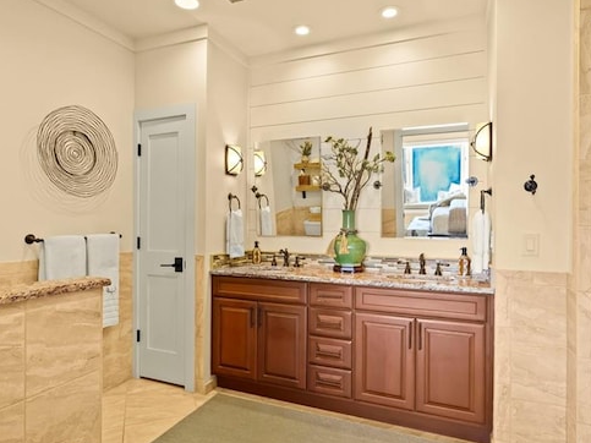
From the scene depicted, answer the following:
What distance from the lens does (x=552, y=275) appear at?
7.12 ft

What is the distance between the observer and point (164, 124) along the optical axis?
3.27 m

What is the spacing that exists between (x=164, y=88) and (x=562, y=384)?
11.2 feet

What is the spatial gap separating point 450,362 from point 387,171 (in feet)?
5.00

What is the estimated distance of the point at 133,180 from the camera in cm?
334

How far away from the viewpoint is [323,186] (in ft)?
11.1

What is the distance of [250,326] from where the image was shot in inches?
119

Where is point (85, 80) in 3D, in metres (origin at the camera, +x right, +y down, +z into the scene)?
(-1.58, -1.06, 2.93)

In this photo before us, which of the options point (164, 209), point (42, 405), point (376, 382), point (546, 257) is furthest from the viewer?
point (164, 209)

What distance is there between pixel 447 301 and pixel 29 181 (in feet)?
9.17

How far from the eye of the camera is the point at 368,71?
3.30 meters

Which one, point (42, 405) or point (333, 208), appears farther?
point (333, 208)

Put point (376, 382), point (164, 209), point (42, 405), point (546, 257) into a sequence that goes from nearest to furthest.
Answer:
point (42, 405)
point (546, 257)
point (376, 382)
point (164, 209)

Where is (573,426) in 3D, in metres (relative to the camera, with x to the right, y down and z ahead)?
(1.42, 1.05, 2.01)

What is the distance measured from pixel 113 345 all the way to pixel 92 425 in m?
1.74

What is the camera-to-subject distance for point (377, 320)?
2643mm

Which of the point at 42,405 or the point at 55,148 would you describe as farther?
the point at 55,148

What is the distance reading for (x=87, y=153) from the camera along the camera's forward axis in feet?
9.65

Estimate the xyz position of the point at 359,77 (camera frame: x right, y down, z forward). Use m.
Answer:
(0.54, -1.21, 3.33)

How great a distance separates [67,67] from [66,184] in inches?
32.7

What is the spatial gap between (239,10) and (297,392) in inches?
112

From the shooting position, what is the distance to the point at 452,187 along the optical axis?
9.89 ft
